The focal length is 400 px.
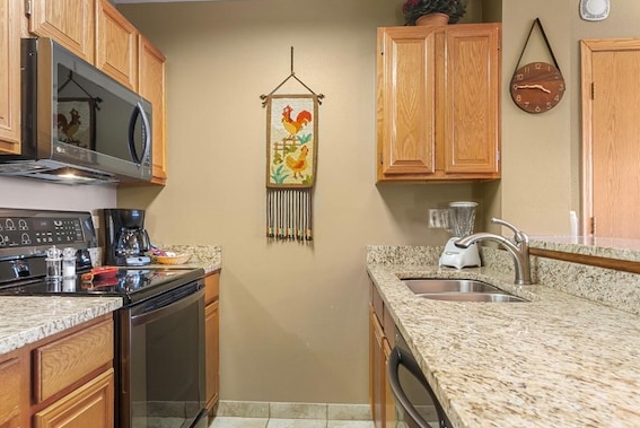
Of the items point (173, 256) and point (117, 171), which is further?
point (173, 256)

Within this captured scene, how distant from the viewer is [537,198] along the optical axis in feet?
6.81

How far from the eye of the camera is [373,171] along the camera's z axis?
7.94 ft

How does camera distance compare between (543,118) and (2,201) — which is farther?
(543,118)

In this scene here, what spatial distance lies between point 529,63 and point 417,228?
1055 mm

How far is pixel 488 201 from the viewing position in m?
2.30

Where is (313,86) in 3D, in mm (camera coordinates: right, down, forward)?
(-42, -779, 2426)

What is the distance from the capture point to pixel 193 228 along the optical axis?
2456 millimetres

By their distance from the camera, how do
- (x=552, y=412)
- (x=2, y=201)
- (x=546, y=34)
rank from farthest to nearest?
1. (x=546, y=34)
2. (x=2, y=201)
3. (x=552, y=412)

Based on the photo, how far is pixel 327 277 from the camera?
2.43 m

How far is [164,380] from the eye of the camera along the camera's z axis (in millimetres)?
1539

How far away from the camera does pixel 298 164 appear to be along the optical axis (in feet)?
7.85

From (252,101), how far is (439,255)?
4.85 feet

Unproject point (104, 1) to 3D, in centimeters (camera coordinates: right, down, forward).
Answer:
(-98, -97, 180)

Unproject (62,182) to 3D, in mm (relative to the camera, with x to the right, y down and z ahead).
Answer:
(-1290, -158, 1968)

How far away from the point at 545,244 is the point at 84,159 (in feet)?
5.93

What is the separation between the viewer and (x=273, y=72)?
2438 mm

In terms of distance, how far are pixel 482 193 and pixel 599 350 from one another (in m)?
1.76

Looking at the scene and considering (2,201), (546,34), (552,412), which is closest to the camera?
(552,412)

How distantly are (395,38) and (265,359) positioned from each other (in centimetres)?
199

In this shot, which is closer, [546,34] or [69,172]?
[69,172]

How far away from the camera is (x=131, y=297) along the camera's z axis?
1.31 m

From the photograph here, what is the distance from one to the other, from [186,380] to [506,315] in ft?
4.68
